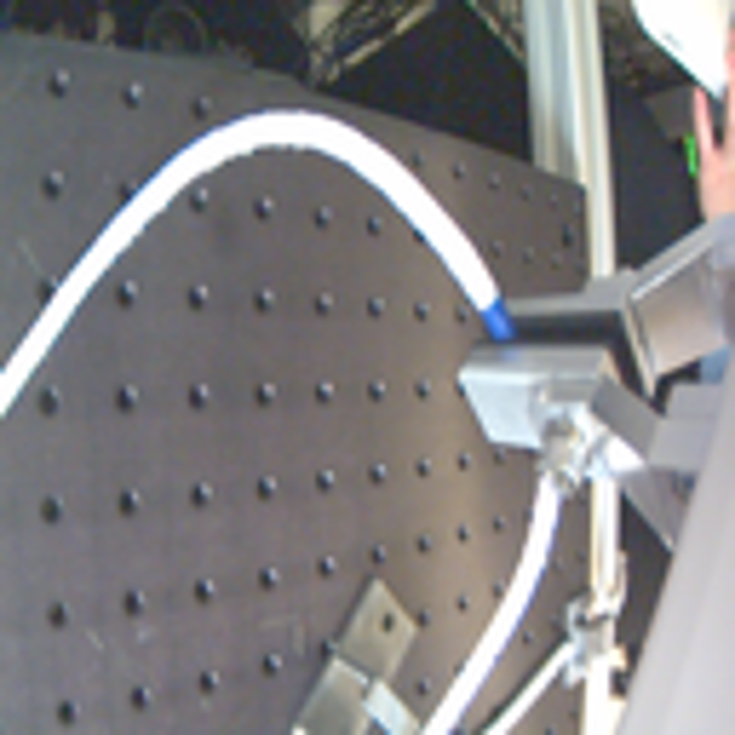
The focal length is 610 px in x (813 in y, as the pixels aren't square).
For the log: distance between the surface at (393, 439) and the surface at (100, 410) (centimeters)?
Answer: 12.1 centimeters.
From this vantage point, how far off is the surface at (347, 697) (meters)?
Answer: 0.237 meters.
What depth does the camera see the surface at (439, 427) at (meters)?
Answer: 0.272 meters.
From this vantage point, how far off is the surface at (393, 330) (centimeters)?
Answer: 25.6 centimeters.
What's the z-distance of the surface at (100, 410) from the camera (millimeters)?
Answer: 184 millimeters.
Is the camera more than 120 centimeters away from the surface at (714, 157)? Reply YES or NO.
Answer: NO.
